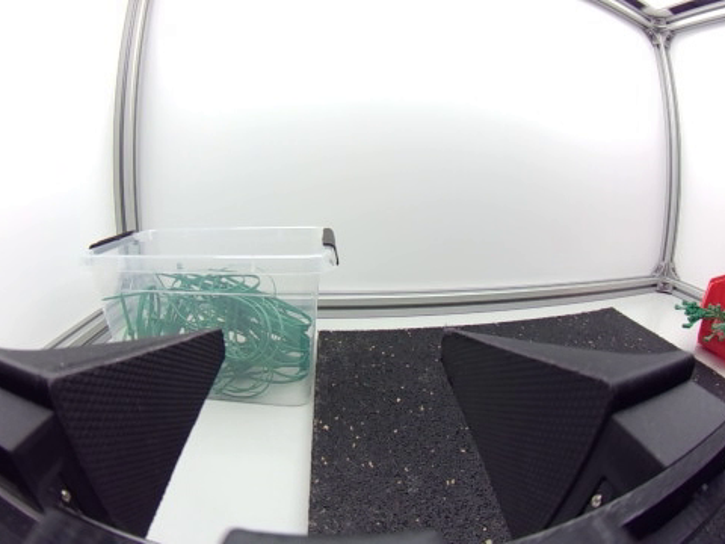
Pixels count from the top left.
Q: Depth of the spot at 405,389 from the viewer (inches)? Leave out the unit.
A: 14.9
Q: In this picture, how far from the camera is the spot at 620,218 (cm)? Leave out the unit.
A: 68.5
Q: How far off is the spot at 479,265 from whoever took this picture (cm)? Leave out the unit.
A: 67.0
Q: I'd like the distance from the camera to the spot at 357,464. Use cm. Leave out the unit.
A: 26.3
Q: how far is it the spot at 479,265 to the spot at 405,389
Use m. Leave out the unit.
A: 0.377
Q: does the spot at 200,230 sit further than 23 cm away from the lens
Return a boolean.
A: true
